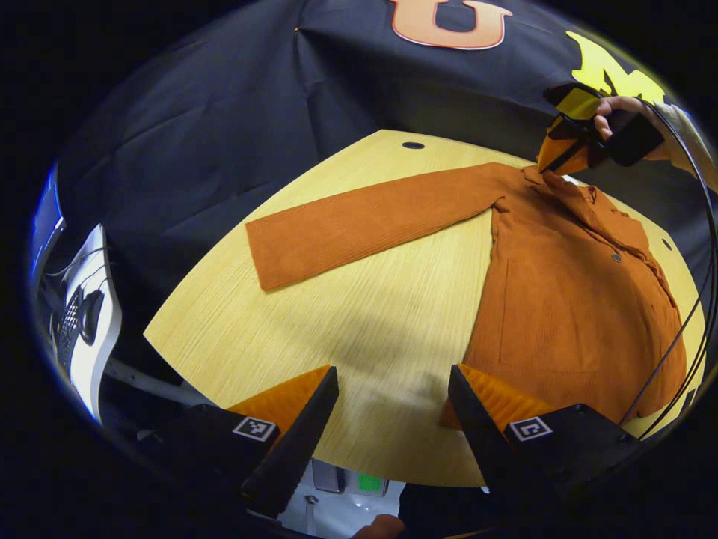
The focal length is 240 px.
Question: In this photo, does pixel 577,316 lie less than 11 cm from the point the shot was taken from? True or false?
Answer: false

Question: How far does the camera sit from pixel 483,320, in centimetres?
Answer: around 18.6 cm

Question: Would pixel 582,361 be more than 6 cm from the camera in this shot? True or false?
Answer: true

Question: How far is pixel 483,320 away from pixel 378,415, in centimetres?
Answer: around 12.8 cm

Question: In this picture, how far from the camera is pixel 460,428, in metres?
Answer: around 0.125 m

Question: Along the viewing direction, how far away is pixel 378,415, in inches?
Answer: around 5.6 in

